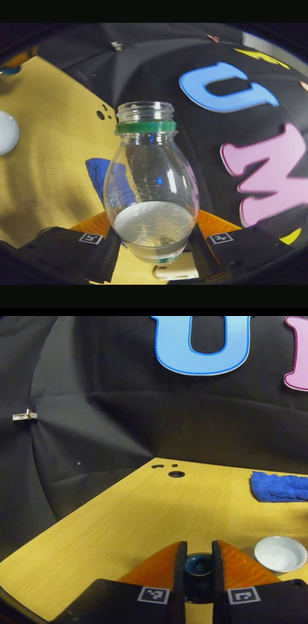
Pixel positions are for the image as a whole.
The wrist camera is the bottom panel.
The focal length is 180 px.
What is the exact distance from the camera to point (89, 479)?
0.746m

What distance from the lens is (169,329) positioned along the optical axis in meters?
0.396

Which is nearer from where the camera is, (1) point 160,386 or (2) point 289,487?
(2) point 289,487

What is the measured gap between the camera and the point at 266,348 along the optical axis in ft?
1.059

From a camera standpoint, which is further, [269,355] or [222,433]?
[222,433]

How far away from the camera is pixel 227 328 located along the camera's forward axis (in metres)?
0.333

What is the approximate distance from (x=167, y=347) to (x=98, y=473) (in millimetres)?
599

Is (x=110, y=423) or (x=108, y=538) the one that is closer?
(x=108, y=538)

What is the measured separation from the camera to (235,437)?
542mm

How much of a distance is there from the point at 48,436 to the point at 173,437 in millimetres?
501

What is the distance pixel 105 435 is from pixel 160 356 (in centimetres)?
39.2

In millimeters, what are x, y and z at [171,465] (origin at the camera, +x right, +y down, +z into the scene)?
(66, -18, 685)

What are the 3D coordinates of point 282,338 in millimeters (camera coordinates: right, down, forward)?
(323, -429, 276)

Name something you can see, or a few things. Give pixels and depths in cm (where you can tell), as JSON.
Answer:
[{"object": "bench", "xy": [151, 519], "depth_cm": 36.8}, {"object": "teacup", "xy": [280, 553], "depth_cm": 18.9}, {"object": "small dark lid", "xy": [198, 564]}, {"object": "blue cloth", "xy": [299, 488], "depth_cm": 38.9}]

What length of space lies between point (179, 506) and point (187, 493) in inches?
2.81

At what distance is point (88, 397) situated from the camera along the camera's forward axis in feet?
2.088

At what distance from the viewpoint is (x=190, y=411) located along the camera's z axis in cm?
55.4

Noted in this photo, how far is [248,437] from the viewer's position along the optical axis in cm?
51.9
